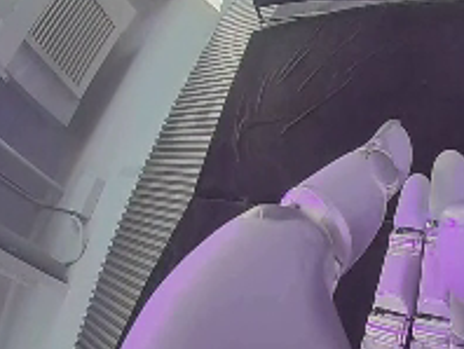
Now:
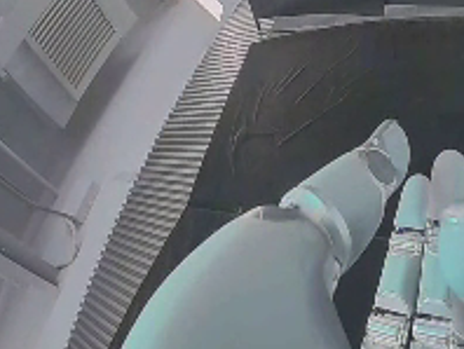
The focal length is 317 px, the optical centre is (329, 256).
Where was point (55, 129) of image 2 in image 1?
[58, 128]
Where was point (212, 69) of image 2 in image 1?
[213, 59]
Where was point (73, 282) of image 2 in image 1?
[82, 278]
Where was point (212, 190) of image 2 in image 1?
[217, 180]
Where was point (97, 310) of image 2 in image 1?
[106, 304]
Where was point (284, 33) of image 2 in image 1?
[285, 21]
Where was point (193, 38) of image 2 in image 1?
[194, 29]
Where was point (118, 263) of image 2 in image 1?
[125, 256]
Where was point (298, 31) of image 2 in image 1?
[299, 18]
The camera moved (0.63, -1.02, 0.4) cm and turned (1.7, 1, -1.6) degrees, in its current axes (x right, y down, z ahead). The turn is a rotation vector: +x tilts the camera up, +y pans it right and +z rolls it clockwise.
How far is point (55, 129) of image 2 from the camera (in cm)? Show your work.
Match in image 1: (58, 128)
Lens distortion: too large to triangulate
Depth by eye ~ 138.1 cm
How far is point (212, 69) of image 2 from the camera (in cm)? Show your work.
Match in image 1: (213, 59)
Lens distortion: too large to triangulate
Depth by eye ~ 140.5 cm
